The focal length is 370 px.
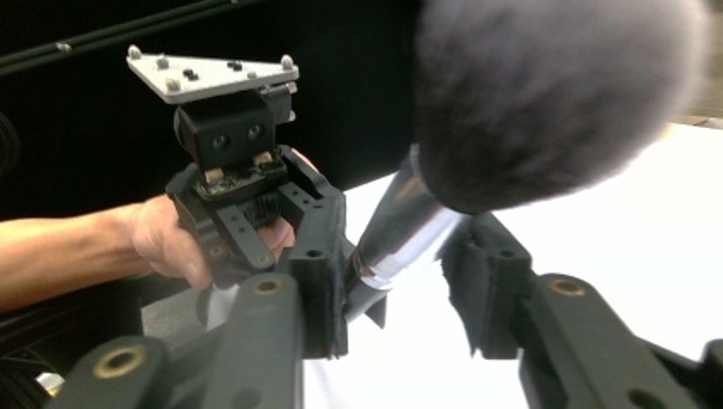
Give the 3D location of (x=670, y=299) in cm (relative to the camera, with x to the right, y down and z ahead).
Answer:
(19.2, 5.9, 22.8)

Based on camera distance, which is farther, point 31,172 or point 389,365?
point 31,172

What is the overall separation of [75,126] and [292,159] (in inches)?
43.13

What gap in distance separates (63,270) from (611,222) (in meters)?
0.442

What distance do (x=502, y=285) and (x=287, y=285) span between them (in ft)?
0.145

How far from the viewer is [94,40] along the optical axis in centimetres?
95.5

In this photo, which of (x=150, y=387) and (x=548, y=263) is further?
(x=548, y=263)

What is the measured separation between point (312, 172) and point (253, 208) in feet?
0.124

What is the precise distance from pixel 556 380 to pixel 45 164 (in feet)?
4.358

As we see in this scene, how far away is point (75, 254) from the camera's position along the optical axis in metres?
0.284

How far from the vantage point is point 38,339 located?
340 mm

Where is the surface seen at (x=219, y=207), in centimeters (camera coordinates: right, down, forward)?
(-7.0, 0.2, 18.3)

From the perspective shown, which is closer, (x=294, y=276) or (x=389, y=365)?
(x=294, y=276)

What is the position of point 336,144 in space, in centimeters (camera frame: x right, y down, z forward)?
(-7.1, -17.7, 110.2)

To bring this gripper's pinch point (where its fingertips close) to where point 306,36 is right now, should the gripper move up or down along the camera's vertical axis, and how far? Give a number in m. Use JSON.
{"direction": "up", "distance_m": 0.458}

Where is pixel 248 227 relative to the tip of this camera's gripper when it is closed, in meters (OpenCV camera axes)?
(-0.061, 0.005, 0.060)

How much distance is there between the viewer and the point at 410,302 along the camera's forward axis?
0.288 m

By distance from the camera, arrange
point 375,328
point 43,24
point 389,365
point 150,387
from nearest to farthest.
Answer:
1. point 150,387
2. point 389,365
3. point 375,328
4. point 43,24

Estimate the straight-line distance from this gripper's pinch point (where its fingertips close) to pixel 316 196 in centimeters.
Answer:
9.3

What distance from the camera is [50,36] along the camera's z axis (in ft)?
3.061

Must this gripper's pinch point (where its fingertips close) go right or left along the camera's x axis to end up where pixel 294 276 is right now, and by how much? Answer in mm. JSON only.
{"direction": "left", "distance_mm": 23}

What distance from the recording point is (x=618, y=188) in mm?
343

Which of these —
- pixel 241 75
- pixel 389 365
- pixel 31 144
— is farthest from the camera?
pixel 31 144

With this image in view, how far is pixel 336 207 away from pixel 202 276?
0.088 meters

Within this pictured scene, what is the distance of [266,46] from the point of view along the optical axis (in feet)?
3.314

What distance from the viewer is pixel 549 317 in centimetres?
6.5

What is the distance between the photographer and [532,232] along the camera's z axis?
322mm
